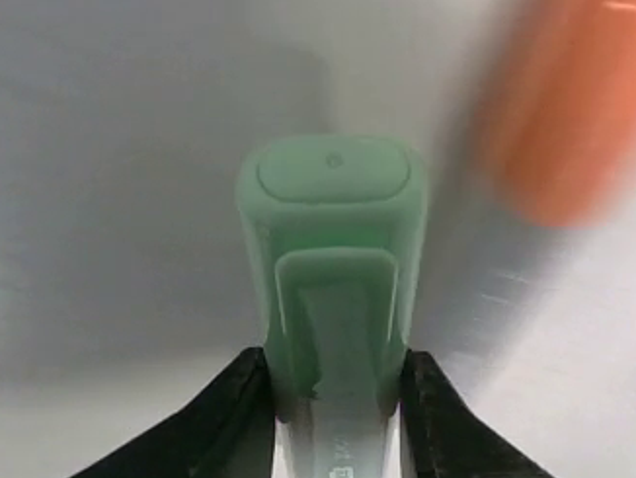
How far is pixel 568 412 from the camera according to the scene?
21.1cm

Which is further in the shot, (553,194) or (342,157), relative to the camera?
(553,194)

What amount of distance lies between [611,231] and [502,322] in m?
0.033

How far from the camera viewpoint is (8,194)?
4.77 inches

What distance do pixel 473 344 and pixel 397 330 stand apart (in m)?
0.066

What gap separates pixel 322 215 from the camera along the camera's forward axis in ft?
0.302

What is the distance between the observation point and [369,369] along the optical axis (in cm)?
12.0

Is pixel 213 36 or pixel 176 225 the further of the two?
pixel 176 225

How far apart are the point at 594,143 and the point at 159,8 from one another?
6.3cm

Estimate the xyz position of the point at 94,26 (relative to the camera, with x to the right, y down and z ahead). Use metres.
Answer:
(-0.029, -0.027, 0.102)

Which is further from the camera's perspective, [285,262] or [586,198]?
[586,198]

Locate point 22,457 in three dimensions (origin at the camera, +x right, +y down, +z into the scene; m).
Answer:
(-0.069, 0.051, 0.181)

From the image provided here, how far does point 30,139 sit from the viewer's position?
11.4 centimetres

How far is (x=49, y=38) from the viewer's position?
0.337 feet

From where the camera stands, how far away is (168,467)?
3.44 inches

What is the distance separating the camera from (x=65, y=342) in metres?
0.151

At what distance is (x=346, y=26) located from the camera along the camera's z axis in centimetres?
10.8

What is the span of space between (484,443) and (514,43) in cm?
5.9

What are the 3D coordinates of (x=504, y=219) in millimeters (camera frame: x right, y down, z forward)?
(35, -4, 143)

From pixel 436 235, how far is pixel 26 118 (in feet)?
0.240

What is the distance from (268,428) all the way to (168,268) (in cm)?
3.4
